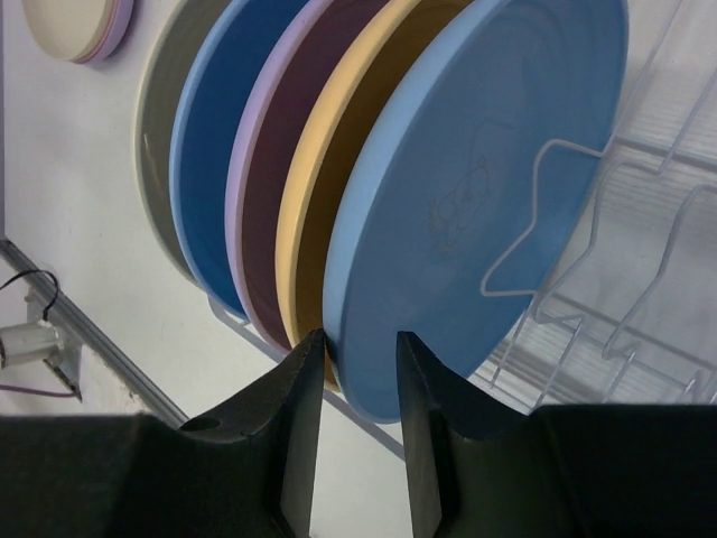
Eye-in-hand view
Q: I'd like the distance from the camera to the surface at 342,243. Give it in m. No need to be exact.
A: Around 0.13 m.
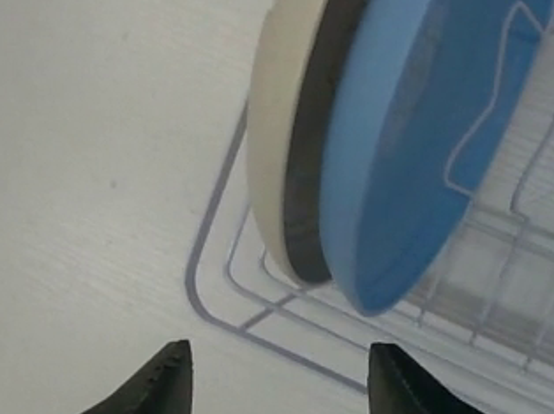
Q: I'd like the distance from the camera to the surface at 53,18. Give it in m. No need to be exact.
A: Around 0.46 m.
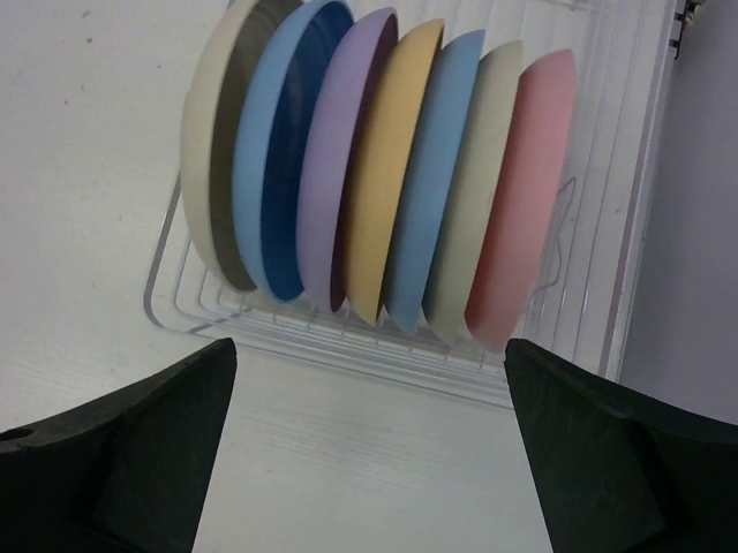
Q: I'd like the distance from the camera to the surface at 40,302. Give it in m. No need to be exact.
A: Around 0.39 m.
